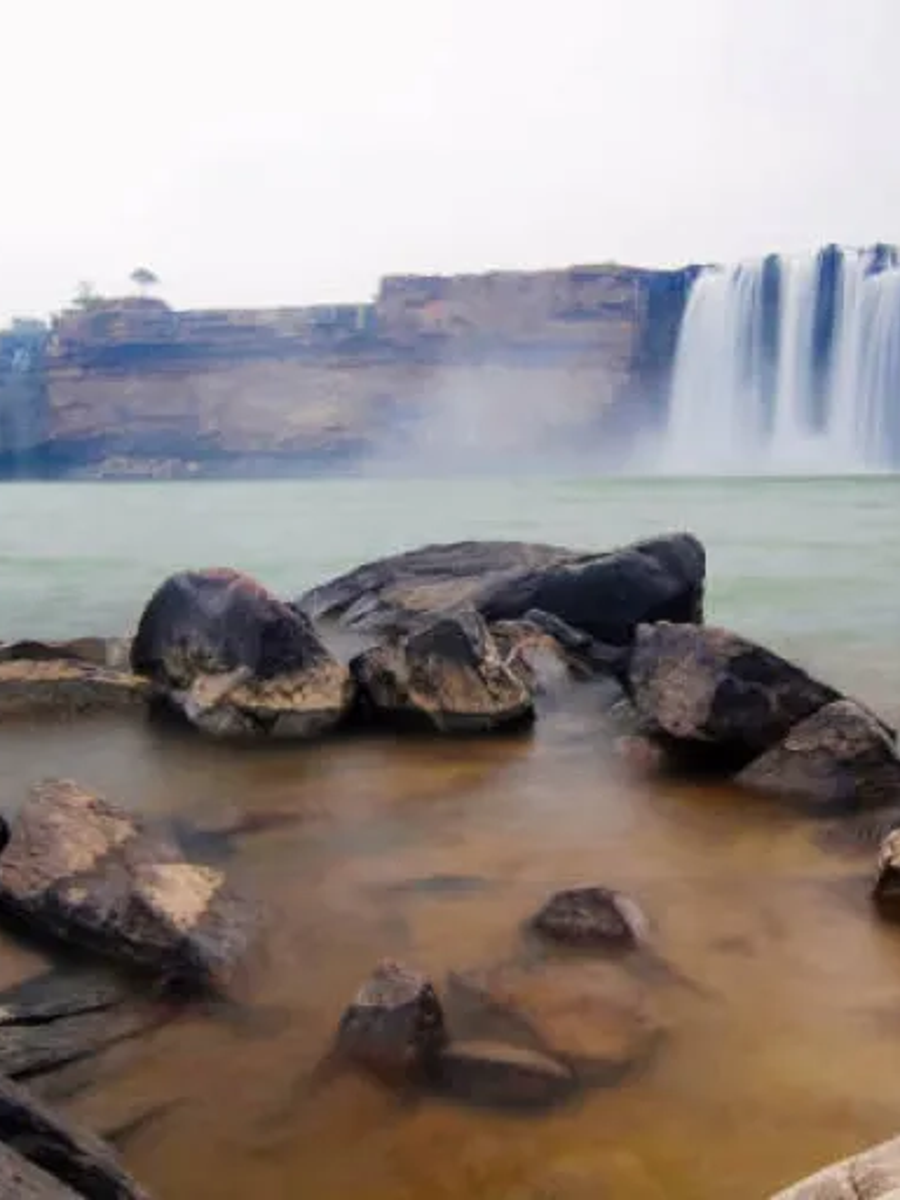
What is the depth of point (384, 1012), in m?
2.727
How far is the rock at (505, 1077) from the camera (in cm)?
262.5
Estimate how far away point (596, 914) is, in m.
3.455
